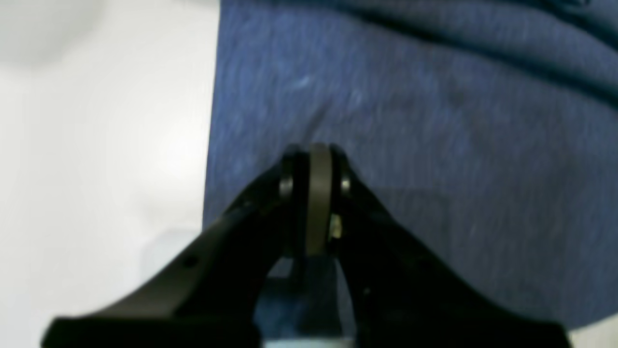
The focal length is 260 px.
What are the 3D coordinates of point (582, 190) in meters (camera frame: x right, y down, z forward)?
(0.160, 0.008, 0.153)

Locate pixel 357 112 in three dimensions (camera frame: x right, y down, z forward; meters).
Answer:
(0.023, -0.035, 0.142)

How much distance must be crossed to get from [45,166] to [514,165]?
24.4cm

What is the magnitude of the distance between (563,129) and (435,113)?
7.7cm

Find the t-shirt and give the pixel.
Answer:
(434, 145)

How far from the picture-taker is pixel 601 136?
15.1cm

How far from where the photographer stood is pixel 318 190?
0.308 feet

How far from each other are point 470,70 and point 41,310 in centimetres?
25.3

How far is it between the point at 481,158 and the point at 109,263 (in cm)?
20.3

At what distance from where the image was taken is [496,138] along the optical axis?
14.9 cm

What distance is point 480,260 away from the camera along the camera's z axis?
0.15 metres

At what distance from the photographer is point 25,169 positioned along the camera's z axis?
0.392 ft

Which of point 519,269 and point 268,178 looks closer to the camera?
point 268,178

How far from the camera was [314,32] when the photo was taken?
0.14 metres

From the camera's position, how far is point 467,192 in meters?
0.15

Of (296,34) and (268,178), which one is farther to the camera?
(296,34)

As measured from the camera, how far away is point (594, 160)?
0.15 m
